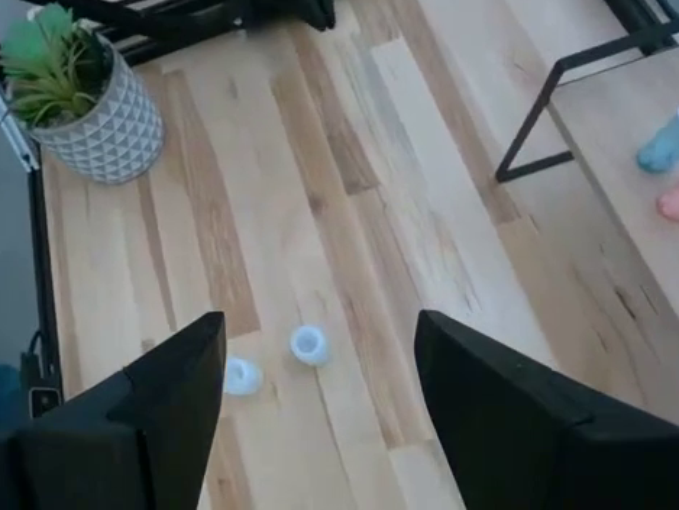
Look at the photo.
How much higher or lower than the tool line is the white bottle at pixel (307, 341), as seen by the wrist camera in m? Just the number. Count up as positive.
-0.179

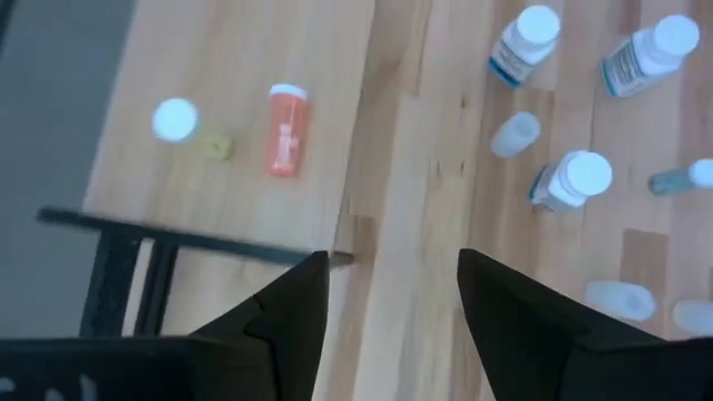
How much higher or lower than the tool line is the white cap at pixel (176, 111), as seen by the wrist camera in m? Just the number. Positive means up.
+0.034

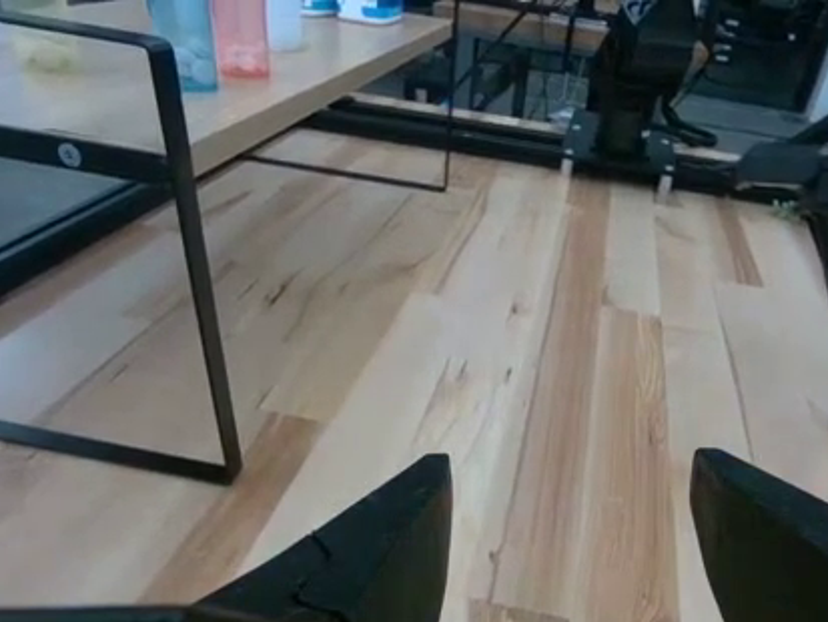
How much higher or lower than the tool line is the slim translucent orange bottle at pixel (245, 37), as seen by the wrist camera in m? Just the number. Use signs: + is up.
+0.097

